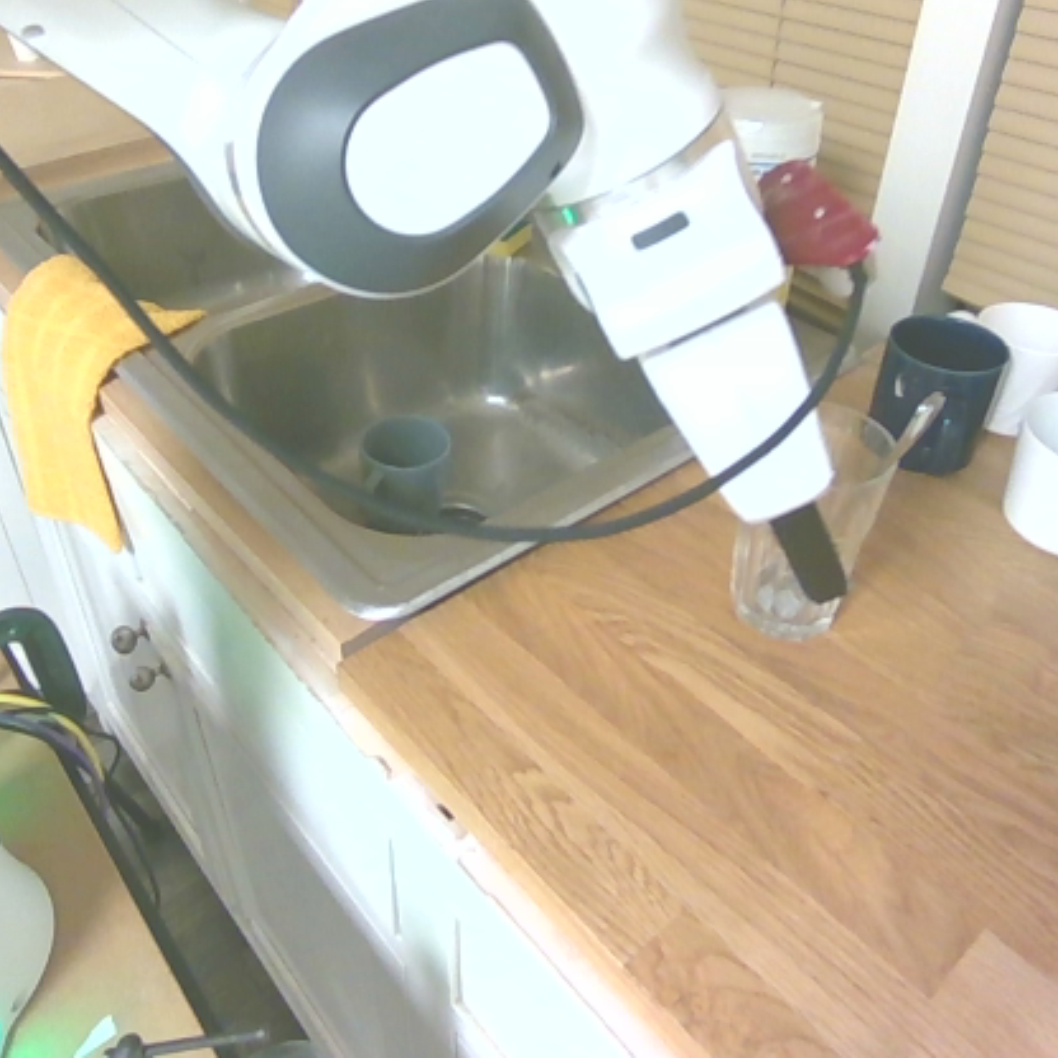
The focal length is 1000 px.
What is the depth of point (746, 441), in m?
0.348
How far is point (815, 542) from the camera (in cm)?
42.5
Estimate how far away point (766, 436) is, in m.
0.347
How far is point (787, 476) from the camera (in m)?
0.353
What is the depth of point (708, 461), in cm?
35.2
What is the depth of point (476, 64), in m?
0.300
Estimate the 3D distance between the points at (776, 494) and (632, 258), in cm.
9.9
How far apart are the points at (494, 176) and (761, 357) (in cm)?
10.9
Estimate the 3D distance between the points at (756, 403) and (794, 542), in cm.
10.6
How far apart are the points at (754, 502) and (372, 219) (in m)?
0.168
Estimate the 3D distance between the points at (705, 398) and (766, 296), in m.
0.041
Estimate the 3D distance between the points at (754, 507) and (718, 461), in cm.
2.4
